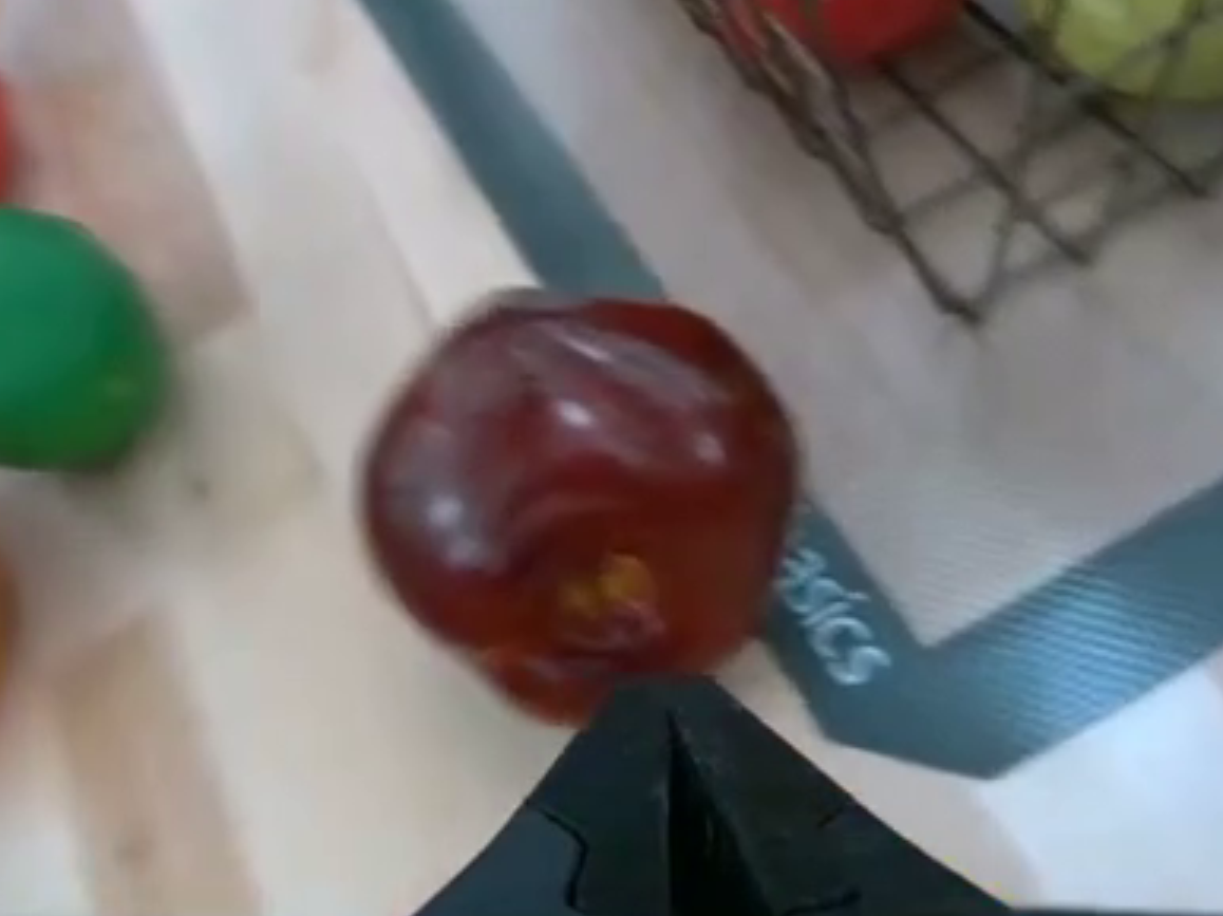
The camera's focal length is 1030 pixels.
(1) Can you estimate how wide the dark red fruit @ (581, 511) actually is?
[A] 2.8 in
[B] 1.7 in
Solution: [A]
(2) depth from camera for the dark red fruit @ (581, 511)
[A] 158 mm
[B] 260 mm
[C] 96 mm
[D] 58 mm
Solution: [A]
